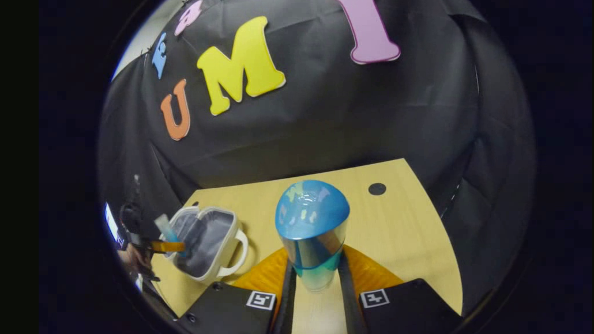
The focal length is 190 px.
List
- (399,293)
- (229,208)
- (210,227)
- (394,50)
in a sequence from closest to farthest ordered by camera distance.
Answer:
(399,293), (394,50), (210,227), (229,208)

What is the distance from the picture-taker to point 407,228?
376 mm

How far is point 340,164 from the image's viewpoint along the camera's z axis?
0.707m

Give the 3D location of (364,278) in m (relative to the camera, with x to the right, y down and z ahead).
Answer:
(0.036, 0.069, 0.082)

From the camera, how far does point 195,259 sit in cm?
45.1

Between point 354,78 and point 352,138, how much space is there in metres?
0.238

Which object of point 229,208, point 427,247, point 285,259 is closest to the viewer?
point 285,259

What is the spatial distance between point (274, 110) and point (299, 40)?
286 millimetres

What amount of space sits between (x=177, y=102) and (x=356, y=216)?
929mm

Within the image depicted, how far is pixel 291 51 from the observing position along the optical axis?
0.495 m

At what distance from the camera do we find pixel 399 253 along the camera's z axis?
32.7cm

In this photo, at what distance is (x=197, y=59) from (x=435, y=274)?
108.7 cm

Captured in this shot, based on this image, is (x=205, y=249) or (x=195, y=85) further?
(x=195, y=85)

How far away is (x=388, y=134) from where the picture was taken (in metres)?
0.601

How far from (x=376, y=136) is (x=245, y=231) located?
0.573 metres

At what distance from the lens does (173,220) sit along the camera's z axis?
2.027ft

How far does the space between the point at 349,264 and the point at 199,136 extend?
87.7 centimetres

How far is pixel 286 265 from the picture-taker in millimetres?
107

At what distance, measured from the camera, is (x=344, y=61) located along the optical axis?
1.586ft

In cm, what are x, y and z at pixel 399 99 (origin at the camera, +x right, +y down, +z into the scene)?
(33.4, -26.2, 52.6)

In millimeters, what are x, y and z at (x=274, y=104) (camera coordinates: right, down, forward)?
(-78, -243, 615)

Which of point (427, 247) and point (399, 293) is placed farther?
point (427, 247)

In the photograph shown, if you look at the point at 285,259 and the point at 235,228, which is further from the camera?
the point at 235,228
